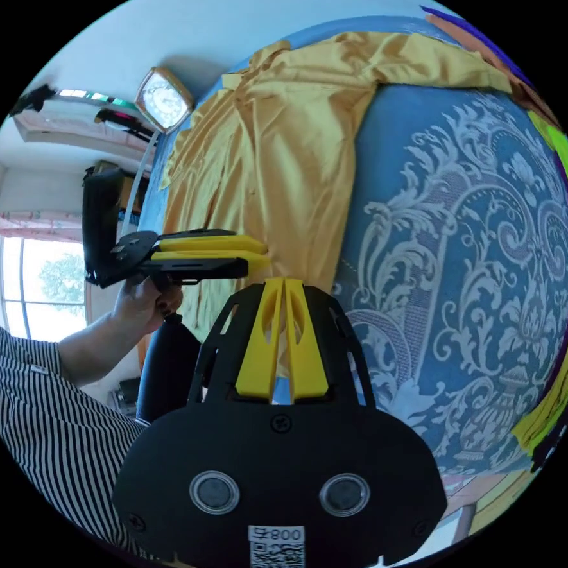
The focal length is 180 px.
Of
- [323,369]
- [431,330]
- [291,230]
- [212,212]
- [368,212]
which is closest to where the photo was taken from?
[323,369]

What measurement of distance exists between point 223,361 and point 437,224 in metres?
0.190

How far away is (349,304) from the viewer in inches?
6.65

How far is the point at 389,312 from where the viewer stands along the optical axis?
145mm

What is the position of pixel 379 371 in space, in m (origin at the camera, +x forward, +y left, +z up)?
(0.142, -0.089, -0.081)

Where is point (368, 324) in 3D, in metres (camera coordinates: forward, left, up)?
(0.155, -0.079, -0.037)

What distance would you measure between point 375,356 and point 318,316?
103mm

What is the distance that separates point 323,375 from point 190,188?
52.0 cm

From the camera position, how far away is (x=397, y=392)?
0.423 ft

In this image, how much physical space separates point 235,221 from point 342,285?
19.4 centimetres

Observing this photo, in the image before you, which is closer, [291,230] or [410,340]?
[410,340]

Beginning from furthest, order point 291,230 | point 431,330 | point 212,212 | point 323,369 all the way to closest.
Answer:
point 212,212, point 291,230, point 431,330, point 323,369

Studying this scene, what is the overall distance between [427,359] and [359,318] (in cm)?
7.5

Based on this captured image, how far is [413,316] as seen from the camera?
5.19 inches

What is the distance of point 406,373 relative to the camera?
0.128 m

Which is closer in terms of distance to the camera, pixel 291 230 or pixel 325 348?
pixel 325 348

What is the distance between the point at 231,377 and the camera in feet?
0.202

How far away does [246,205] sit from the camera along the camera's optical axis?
253mm

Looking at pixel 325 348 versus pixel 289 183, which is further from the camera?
pixel 289 183

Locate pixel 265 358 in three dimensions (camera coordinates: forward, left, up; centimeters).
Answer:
(6.9, 0.8, -3.0)

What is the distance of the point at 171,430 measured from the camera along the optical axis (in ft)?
0.124

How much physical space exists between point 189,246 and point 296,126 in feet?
0.766

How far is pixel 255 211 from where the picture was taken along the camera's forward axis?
0.791 feet
